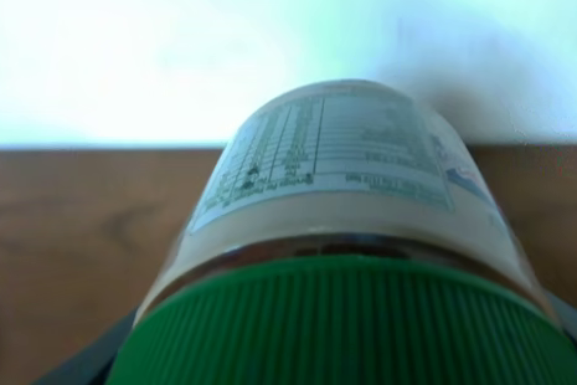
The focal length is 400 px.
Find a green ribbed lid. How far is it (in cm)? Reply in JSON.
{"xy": [480, 342], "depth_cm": 5.0}
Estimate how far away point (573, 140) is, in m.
0.409
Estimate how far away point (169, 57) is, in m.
0.340
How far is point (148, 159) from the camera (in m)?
0.483
